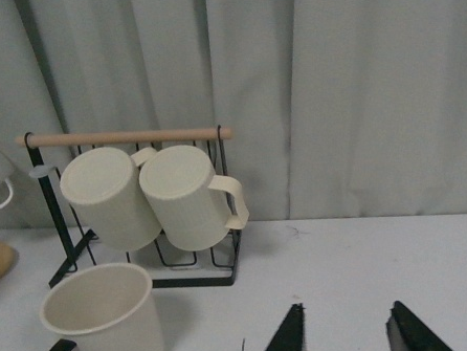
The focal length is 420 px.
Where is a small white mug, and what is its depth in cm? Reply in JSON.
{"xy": [181, 185], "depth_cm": 41.2}
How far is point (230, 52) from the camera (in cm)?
47.2
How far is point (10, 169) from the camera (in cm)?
51.8
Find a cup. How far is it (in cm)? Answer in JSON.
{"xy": [102, 312], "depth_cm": 42.2}
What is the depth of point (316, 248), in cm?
57.8
